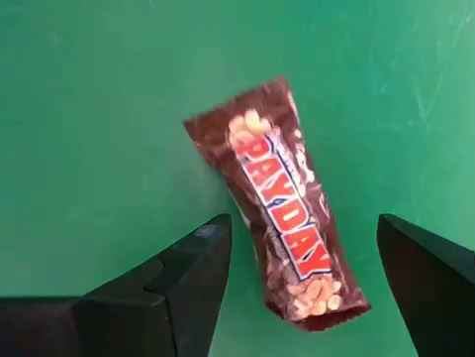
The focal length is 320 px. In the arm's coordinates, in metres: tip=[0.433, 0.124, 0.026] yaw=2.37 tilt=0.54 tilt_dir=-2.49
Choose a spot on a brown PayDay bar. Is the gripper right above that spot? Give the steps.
Brown PayDay bar: pixel (282, 220)
Going straight down, the gripper lands at: (311, 232)
Offset right in the image ~ -0.011 m
Offset up in the image ~ 0.004 m
Image right, in the arm's axes = (cos(yaw), sin(yaw)) = (cos(2.37), sin(2.37)) = (-0.717, 0.697)
Image up, in the arm's axes = (-sin(yaw), cos(yaw)) = (-0.697, -0.717)
Move = offset right * image right + offset up * image up = -0.011 * (-0.717, 0.697) + 0.004 * (-0.697, -0.717) = (0.005, -0.011) m
Goal = tip + move = (0.433, 0.124) + (0.005, -0.011) = (0.438, 0.113) m
Distance to move = sqrt(0.005**2 + (-0.011)**2) = 0.012 m
Lined up (within 0.02 m)? 0.012 < 0.02, so yes
